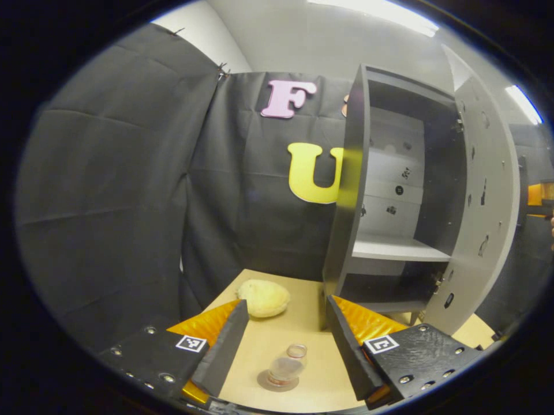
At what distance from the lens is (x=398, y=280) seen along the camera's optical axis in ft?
1.995

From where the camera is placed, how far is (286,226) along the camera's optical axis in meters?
0.867

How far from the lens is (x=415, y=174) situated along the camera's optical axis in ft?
2.032

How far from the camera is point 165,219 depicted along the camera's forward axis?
0.765m

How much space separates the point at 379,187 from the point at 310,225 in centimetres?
37.3

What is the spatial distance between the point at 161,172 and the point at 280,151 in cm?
58.5

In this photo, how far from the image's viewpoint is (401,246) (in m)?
0.502

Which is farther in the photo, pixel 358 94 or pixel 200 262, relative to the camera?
pixel 200 262

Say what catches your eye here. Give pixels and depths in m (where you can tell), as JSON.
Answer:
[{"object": "worktop", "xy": [300, 340], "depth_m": 0.436}, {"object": "coaster", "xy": [269, 385]}]

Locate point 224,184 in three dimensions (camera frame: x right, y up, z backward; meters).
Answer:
(-0.266, 0.130, -0.892)

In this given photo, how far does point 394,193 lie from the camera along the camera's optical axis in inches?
25.58

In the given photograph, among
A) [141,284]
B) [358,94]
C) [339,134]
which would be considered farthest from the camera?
[339,134]

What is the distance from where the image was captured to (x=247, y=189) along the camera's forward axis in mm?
895

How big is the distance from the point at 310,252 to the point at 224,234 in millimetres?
451

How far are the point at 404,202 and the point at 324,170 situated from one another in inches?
16.14

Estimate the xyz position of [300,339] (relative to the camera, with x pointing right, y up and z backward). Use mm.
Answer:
(66, -479, -442)

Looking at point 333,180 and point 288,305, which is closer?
point 288,305

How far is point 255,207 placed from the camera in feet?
2.899
